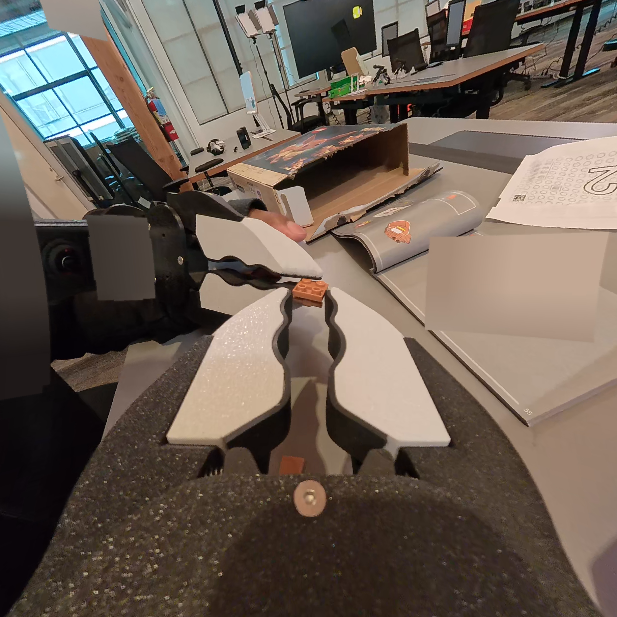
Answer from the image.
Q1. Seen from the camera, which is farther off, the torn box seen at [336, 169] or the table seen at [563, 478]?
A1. the torn box

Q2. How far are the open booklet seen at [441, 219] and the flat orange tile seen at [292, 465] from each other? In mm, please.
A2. 269 mm

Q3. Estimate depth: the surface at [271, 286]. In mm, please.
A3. 158 mm

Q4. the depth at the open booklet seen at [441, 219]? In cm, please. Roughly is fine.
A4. 29 cm

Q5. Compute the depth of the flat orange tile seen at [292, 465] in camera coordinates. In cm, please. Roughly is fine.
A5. 18 cm

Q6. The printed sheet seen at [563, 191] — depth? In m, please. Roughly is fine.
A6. 0.30 m

